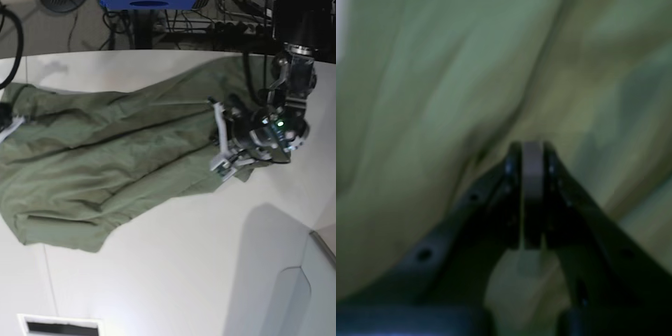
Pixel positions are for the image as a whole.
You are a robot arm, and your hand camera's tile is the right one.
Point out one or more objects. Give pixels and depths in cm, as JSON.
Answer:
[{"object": "t-shirt", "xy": [449, 94], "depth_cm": 12.5}]

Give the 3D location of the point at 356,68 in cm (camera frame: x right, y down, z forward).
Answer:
(-7.0, -4.7, 12.8)

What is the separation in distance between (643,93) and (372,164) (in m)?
0.14

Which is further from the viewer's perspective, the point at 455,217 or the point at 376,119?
the point at 376,119

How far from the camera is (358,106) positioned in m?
0.13

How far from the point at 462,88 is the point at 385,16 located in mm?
50

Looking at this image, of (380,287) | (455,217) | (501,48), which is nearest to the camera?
(380,287)

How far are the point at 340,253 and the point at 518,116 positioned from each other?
0.385 ft

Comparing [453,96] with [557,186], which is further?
[453,96]

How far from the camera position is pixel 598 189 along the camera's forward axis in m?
0.13

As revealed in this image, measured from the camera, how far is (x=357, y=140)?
0.432 feet

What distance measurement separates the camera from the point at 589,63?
0.406 feet

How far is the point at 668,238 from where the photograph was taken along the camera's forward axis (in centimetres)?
12.9

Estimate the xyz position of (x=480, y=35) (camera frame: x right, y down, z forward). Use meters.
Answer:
(-0.010, -0.062, 0.120)

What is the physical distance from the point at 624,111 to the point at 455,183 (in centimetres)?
9.4

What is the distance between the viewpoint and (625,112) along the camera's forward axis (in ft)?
0.41

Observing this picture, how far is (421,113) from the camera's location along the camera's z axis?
12.8 cm

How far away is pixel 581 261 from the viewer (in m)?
0.07
